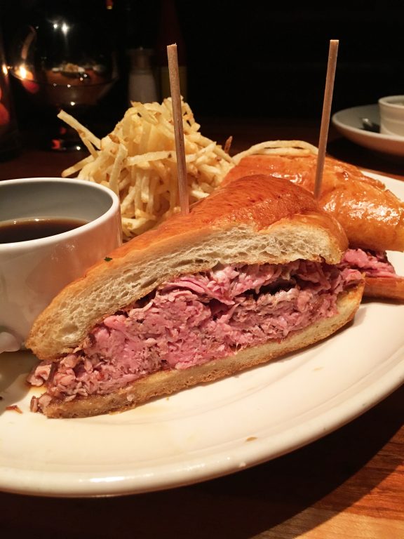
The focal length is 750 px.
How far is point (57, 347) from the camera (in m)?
0.275
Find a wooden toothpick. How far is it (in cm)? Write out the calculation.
Location: (178, 128)
Edge pixels: (171, 45), (185, 213)
Size in the image = sqrt((185 - 171)^2 + (213 - 45)^2) = 169 px
True size: about 6.9 cm
Distance = focal length * true size / size in the image = 750 * 6.9 / 169 = 30.6 cm
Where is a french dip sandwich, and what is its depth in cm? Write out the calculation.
Location: (197, 301)
Edge pixels: (29, 380), (343, 231)
Size in the image = sqrt((343 - 29)^2 + (380 - 231)^2) = 348 px
True size: about 13.4 cm
Distance = focal length * true size / size in the image = 750 * 13.4 / 348 = 28.9 cm
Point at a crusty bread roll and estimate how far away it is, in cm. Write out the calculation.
Location: (197, 250)
Edge pixels: (40, 357), (332, 217)
Size in the image = sqrt((332 - 40)^2 + (357 - 217)^2) = 324 px
True size: about 12.4 cm
Distance = focal length * true size / size in the image = 750 * 12.4 / 324 = 28.7 cm
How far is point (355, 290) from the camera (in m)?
0.313
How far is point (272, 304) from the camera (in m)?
0.298
